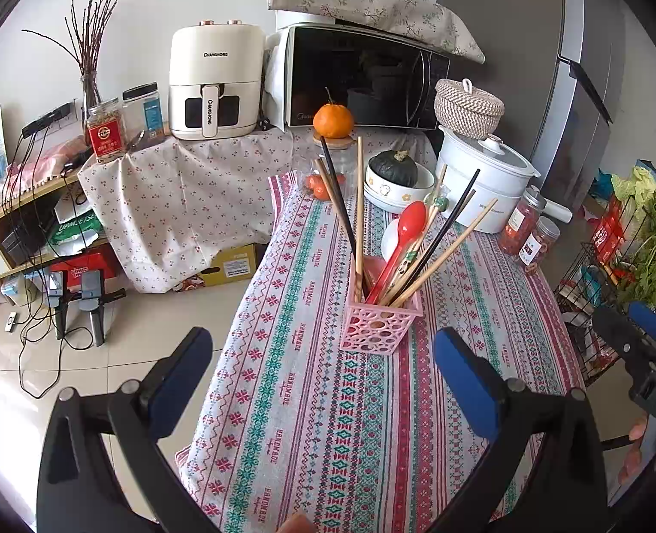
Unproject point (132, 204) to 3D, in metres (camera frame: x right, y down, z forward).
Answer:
(-0.469, -0.144, 0.493)

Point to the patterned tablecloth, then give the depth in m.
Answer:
(316,393), 0.273 m

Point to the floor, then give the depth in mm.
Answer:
[119, 350], 535 mm

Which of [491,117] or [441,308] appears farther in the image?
[491,117]

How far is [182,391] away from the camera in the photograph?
76 mm

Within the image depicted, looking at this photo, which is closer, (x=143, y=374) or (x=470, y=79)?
(x=143, y=374)

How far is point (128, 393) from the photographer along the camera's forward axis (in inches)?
2.29

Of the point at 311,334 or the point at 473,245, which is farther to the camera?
the point at 473,245

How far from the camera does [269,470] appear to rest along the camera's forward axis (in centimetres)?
20.1

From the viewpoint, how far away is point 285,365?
0.293 metres

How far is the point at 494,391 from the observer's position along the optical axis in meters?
0.064

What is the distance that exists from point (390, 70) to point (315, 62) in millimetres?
198

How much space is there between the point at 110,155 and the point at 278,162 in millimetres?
434

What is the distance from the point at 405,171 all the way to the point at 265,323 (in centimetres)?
37.9

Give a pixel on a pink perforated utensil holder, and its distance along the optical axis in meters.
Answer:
[379,326], 0.274 meters

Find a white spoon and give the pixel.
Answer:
(394,238)

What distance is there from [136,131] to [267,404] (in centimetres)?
62.9

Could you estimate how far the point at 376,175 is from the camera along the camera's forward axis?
1.594 ft

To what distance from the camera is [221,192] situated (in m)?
0.618

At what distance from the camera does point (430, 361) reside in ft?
1.020

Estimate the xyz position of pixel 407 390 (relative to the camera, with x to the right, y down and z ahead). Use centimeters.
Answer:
(9.5, 14.9, 28.2)
